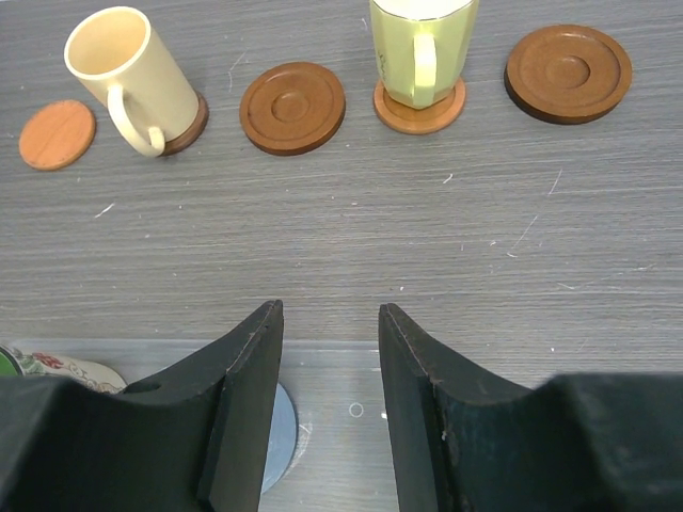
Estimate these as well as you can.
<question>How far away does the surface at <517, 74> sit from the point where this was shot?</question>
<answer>0.396 m or so.</answer>
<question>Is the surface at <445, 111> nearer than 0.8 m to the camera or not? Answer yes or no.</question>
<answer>Yes</answer>
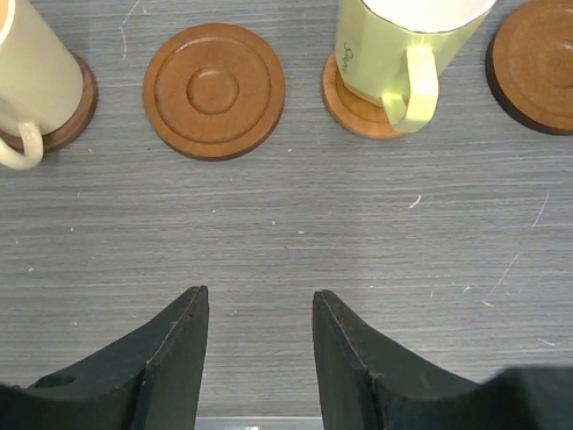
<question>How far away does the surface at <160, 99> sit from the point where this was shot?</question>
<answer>0.350 m or so.</answer>
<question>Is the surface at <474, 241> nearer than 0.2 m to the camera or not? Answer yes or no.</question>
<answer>No</answer>
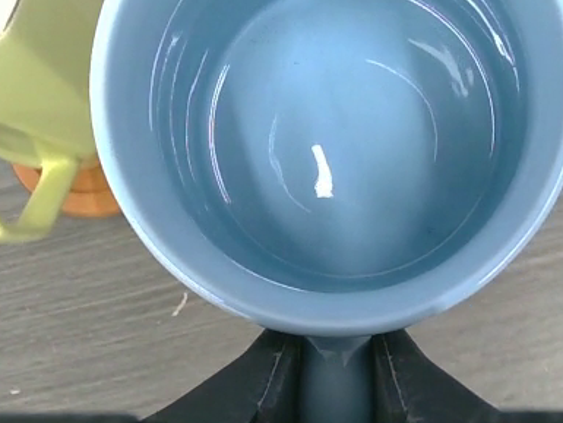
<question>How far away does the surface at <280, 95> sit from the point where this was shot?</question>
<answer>0.143 m or so.</answer>
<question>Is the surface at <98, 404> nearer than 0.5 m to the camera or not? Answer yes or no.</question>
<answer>Yes</answer>
